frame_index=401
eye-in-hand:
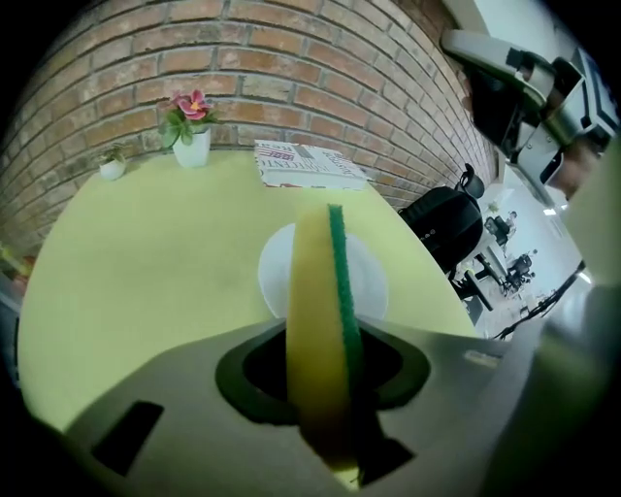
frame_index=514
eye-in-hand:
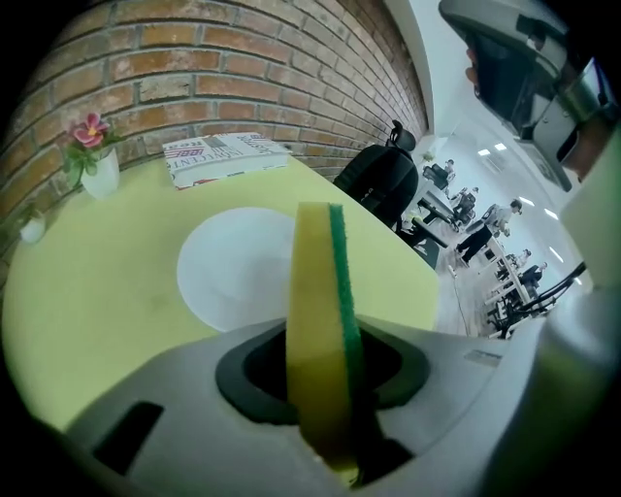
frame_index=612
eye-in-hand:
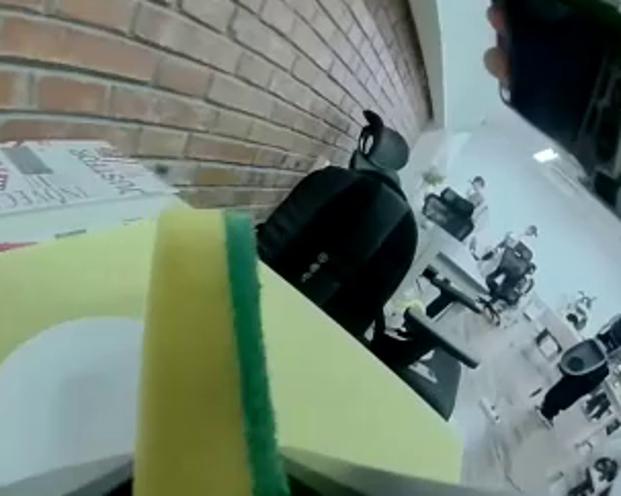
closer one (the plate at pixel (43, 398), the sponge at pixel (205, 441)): The sponge.
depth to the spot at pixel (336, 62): 86 cm.
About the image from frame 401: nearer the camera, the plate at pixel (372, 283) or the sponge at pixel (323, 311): The sponge.
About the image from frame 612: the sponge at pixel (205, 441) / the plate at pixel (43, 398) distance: 11 cm.
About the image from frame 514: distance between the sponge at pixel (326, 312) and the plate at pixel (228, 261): 11 cm.
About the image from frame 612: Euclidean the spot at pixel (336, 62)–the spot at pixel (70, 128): 74 cm.
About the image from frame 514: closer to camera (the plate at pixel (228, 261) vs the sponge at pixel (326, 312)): The sponge.
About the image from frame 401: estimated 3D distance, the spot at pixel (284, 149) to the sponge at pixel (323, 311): 34 cm.
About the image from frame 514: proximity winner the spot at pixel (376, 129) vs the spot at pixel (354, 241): The spot at pixel (354, 241).
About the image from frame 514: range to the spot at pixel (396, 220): 53 cm.
